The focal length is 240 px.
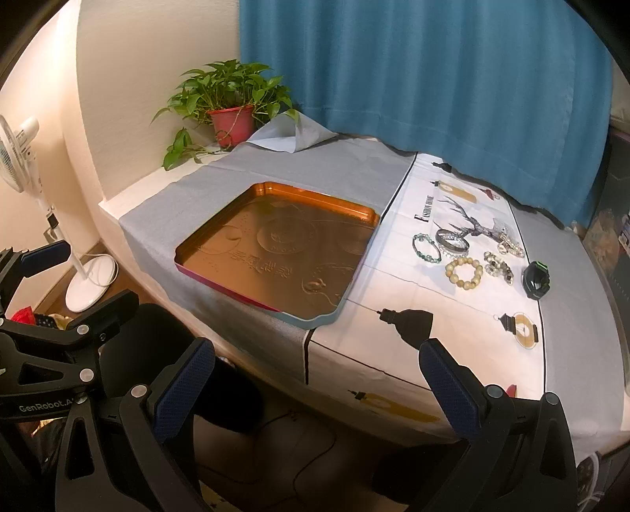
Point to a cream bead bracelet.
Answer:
(464, 273)

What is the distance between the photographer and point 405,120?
585 millimetres

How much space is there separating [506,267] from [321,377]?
364mm

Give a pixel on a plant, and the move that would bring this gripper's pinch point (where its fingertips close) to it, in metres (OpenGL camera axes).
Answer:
[232,114], offset (-0.244, 0.477, -0.449)

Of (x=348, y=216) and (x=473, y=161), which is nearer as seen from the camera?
(x=348, y=216)

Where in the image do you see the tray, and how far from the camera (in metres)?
[356, 272], 0.295 metres

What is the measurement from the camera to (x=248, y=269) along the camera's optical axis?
0.316m

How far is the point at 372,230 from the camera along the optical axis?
0.385 m

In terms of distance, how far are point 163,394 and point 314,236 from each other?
1.059 feet

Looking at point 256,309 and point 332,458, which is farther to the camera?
point 332,458

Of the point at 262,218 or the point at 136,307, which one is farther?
the point at 262,218

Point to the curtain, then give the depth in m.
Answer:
[414,71], 0.470 m

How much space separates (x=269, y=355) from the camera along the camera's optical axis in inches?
13.27

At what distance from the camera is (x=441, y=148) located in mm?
625

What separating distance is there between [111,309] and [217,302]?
0.211 metres

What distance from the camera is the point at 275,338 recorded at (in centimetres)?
27.9

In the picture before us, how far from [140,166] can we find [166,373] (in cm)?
75.9

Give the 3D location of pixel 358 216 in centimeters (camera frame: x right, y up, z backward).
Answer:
(7.3, 8.6, -41.0)

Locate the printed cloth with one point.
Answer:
[453, 347]

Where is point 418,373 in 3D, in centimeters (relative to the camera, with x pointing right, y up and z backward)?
(10.5, -11.1, -21.8)

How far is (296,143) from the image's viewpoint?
2.097ft

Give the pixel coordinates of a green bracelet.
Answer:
(426, 247)

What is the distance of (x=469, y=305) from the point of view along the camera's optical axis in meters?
0.279
